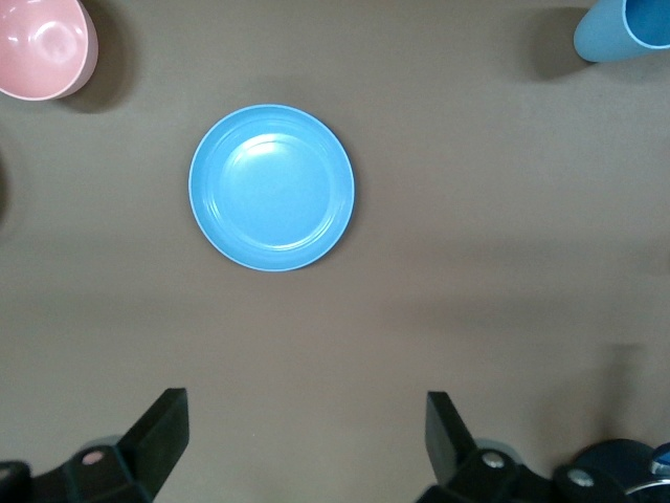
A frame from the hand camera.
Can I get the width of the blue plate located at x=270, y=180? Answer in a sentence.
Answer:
From the image, the width of the blue plate located at x=270, y=180 is estimated at 0.198 meters.
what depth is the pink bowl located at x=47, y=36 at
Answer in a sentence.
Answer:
The distance from the camera to the pink bowl located at x=47, y=36 comes out to 0.462 meters.
